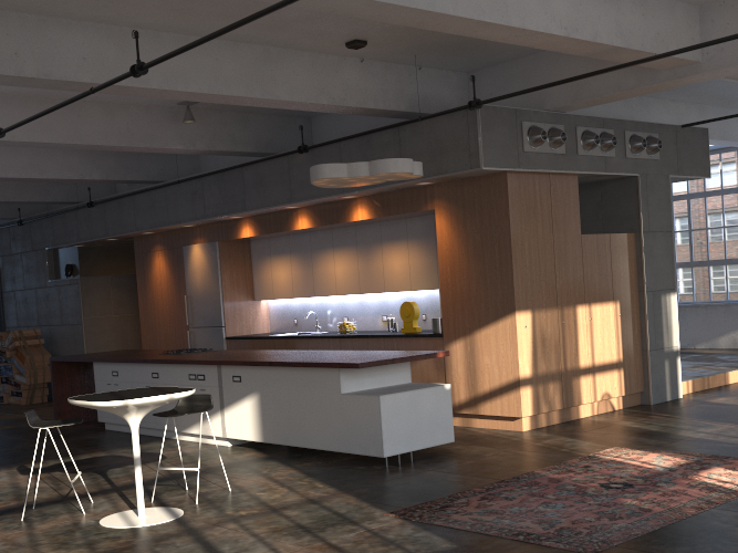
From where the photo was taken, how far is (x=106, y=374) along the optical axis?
12574mm

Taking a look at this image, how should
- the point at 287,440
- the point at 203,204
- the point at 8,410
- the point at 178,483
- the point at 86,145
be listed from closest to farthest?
the point at 178,483
the point at 287,440
the point at 86,145
the point at 203,204
the point at 8,410

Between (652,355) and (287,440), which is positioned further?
(652,355)

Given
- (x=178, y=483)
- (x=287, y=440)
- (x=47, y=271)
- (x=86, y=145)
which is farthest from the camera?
(x=47, y=271)

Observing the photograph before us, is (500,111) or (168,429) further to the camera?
(168,429)

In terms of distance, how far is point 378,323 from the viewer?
42.4 ft

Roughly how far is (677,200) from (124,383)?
11641mm

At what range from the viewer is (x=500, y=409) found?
1032cm

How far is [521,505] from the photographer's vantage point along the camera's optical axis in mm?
6810

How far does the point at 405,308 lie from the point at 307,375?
9.00 feet

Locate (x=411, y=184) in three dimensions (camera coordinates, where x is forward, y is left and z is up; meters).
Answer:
(10.79, -0.46, 1.01)

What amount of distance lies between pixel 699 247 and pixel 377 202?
9.38 meters

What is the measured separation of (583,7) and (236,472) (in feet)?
16.5

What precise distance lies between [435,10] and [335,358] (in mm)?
3708

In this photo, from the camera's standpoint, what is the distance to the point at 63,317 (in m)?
17.3

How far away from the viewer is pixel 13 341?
56.5 feet

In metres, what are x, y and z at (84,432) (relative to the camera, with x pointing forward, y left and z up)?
(12.61, 3.67, -2.02)

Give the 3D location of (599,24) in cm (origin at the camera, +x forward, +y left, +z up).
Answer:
(805, -186, 203)

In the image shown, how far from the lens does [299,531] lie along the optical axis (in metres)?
6.57

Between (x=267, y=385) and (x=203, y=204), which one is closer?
(x=267, y=385)

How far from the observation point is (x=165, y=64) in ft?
28.6

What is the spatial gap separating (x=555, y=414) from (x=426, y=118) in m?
3.45

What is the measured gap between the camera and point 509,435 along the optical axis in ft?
32.8
